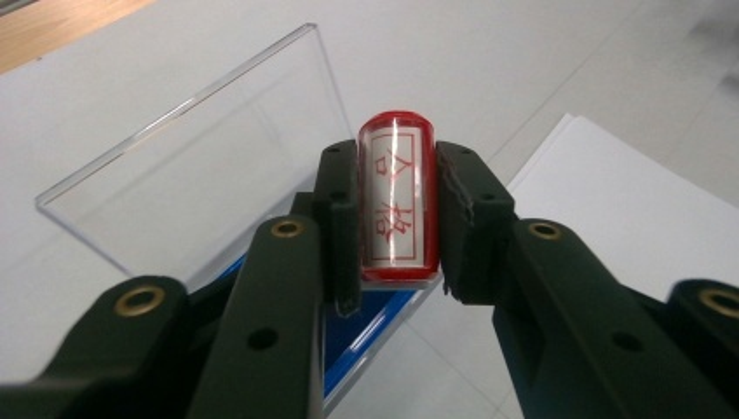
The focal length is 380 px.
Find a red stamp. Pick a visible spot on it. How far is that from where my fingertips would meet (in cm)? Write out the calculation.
Where the fingertips would meet: at (386, 193), depth ≈ 10.8 cm
Red stamp: at (398, 203), depth ≈ 10.2 cm
Ahead = object depth - fingertip depth = 10.2 - 10.8 = -0.6 cm
Right of the fingertips ≈ 0.3 cm
Down from the fingertips ≈ 0.3 cm
Distance = √(ahead² + right² + down²) = √((-0.6)² + 0.3² + 0.3²) = 0.7 cm
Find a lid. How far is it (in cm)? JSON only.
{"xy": [201, 164], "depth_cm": 24.8}
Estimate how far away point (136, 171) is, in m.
0.242
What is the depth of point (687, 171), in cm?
26.6
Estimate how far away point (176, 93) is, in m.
0.275
